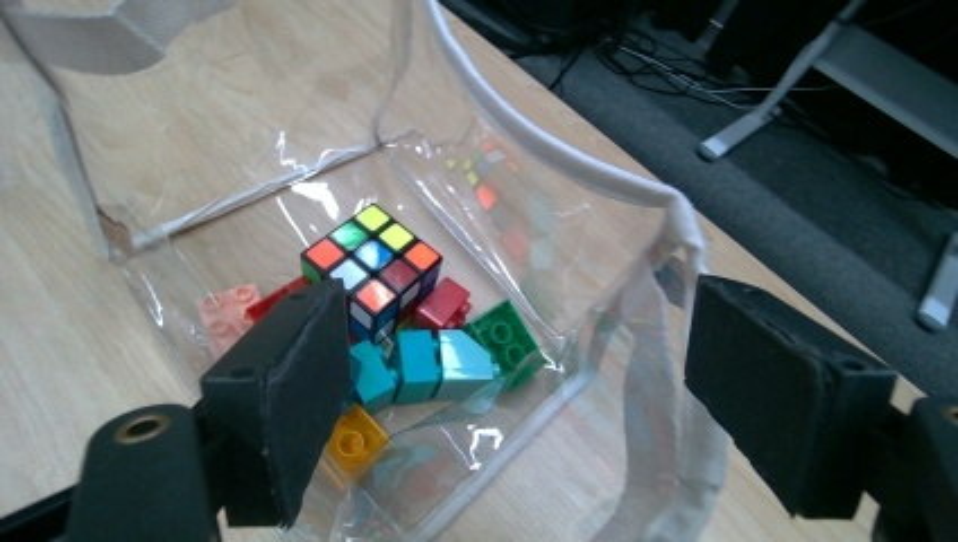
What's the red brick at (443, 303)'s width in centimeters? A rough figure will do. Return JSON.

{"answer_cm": 3}

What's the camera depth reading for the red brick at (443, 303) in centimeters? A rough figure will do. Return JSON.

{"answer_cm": 29}

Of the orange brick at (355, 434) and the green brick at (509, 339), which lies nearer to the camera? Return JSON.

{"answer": "orange brick"}

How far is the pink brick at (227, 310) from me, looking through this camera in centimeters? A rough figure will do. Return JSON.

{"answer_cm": 27}

